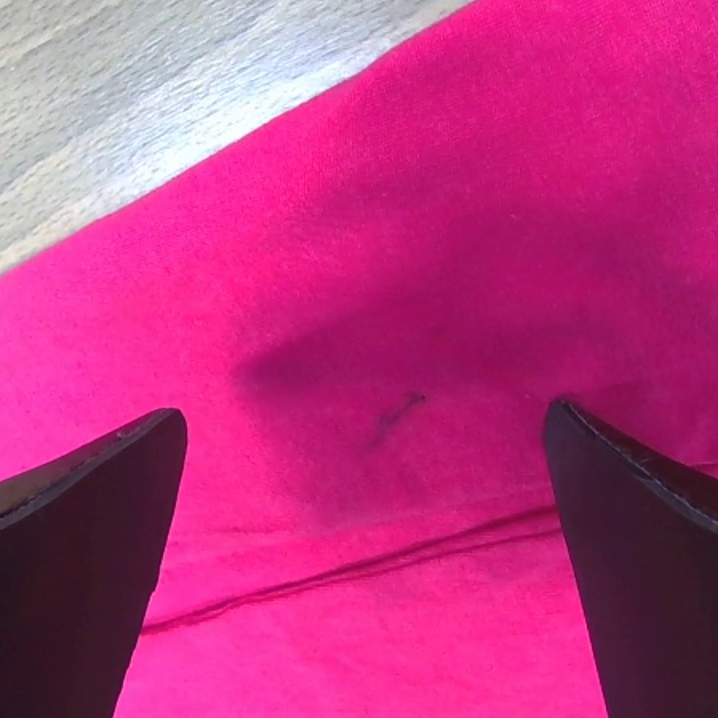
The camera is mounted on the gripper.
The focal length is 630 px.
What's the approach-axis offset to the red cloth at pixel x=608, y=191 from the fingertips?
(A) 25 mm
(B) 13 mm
A
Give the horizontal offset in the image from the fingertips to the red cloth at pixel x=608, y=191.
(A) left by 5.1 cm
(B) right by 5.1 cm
B
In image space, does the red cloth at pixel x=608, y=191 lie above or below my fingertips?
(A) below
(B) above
B
